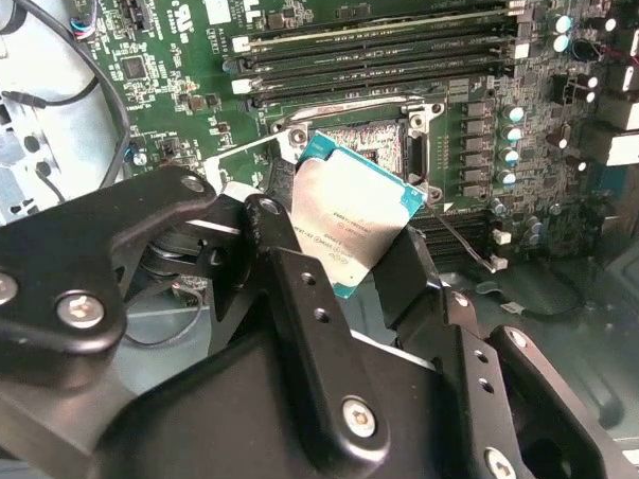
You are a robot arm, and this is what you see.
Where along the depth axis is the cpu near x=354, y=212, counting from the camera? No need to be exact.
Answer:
0.14 metres
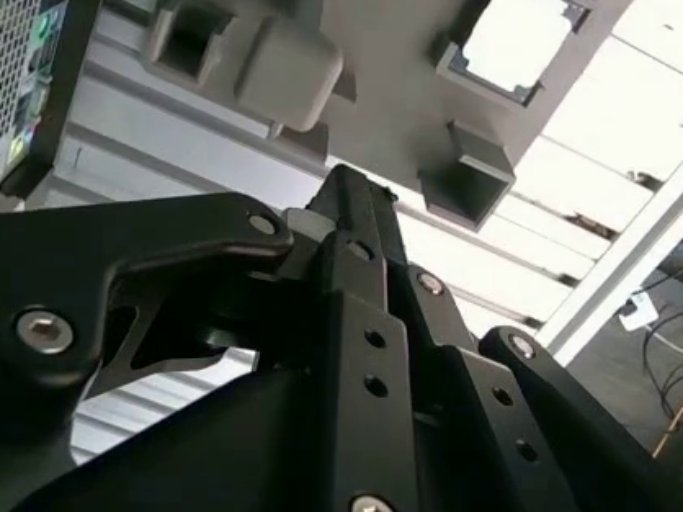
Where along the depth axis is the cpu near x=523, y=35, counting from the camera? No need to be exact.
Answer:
0.32 metres
